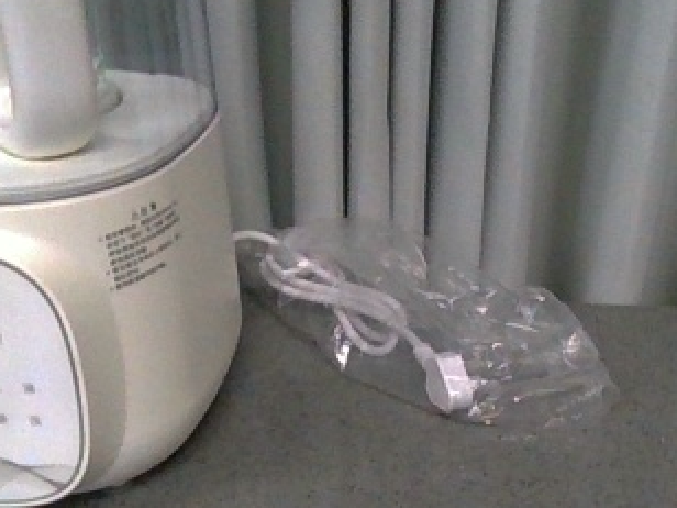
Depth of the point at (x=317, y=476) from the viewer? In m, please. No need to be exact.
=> 0.45 meters
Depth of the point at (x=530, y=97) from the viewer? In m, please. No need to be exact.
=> 0.57 meters
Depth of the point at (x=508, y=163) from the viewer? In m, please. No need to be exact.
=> 0.60 meters
